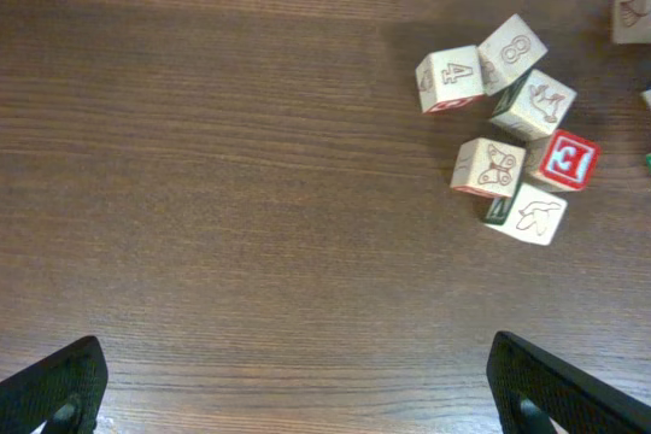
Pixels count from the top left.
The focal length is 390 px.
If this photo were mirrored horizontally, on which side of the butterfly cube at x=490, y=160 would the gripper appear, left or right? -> right
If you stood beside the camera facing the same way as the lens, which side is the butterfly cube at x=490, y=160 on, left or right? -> right
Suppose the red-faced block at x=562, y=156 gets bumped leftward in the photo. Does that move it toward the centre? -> yes
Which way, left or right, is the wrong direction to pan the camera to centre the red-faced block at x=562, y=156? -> left
